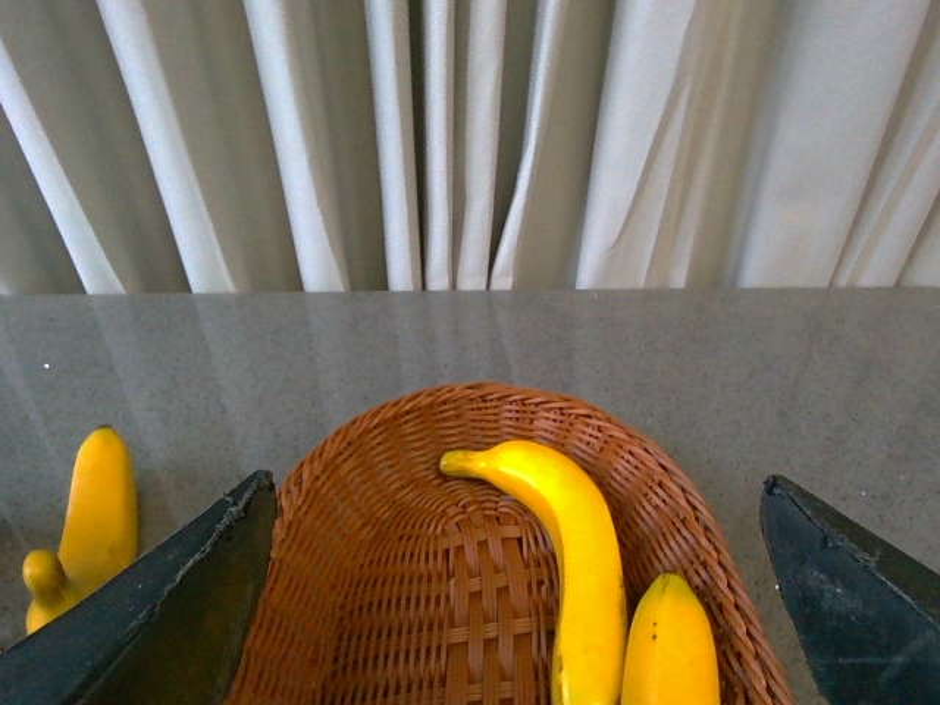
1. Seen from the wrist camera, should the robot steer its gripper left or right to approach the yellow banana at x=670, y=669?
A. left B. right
B.
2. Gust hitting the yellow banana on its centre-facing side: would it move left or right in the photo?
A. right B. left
A.
